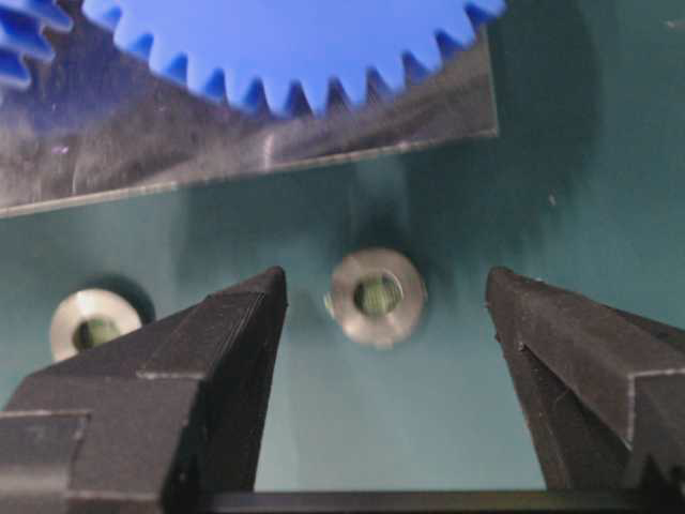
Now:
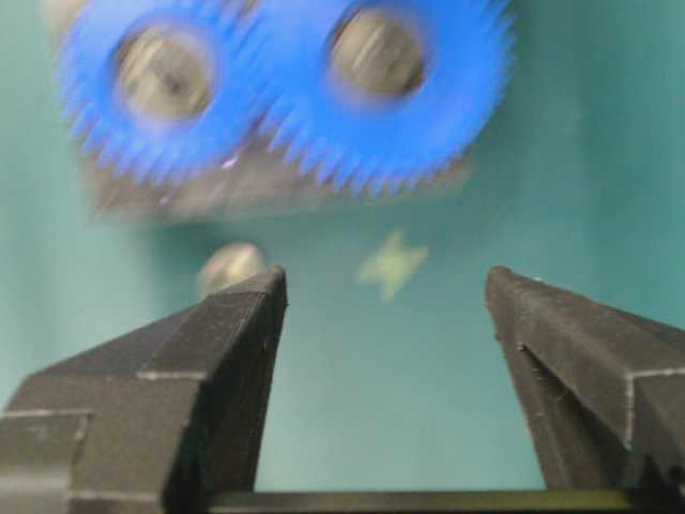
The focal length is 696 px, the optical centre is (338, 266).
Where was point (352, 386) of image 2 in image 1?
out of view
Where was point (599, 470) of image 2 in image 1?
on the gripper
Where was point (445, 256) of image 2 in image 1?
[433, 329]
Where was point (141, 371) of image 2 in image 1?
on the gripper
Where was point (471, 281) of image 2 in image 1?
[480, 368]
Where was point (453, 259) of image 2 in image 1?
[446, 334]
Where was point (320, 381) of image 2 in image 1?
out of view
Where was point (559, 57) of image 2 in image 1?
out of view
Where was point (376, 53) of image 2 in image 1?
out of view
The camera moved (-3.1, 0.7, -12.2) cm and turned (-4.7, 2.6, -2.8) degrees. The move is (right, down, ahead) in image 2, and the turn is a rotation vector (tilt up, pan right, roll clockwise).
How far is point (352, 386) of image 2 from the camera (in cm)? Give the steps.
Match in image 1: out of view, so can't triangulate
Depth by eye ≈ 31.6 cm
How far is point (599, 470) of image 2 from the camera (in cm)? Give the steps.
Match in image 1: it moves with the camera, so can't triangulate
Depth by eye ≈ 11.5 cm
